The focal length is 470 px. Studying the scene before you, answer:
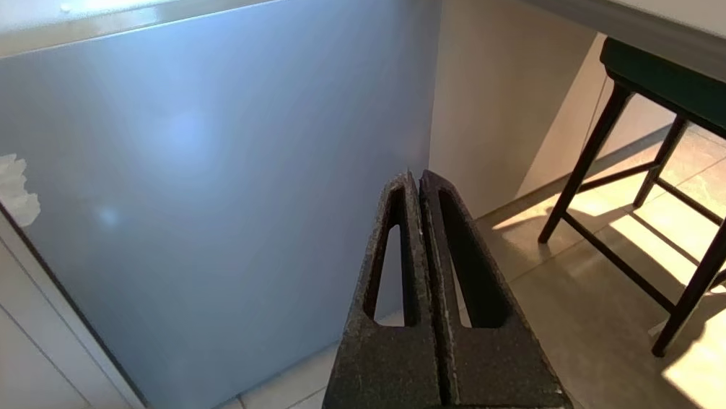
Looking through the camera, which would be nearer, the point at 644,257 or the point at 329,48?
the point at 329,48

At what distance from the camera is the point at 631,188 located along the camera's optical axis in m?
1.364

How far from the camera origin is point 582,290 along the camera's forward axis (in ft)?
3.724

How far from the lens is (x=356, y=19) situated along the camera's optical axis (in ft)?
2.035

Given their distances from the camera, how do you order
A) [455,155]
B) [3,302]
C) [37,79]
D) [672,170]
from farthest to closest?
[672,170] → [455,155] → [3,302] → [37,79]

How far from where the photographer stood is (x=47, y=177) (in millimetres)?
537

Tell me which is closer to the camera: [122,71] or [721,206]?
[122,71]

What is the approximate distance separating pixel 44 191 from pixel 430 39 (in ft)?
1.790

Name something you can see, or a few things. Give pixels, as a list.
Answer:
- dark stool [709, 120]

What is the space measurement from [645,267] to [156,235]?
113.6 centimetres

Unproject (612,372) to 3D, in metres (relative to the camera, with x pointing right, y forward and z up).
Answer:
(0.535, 0.988, -0.360)

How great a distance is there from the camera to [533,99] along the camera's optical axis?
3.427 ft

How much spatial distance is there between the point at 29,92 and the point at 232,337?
53.3 cm

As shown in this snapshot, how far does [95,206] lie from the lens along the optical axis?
1.917 ft

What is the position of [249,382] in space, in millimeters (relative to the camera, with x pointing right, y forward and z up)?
(-237, 981, -368)

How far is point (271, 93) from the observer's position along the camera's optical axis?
0.618 metres

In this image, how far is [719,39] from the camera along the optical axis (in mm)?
338

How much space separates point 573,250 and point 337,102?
2.778ft
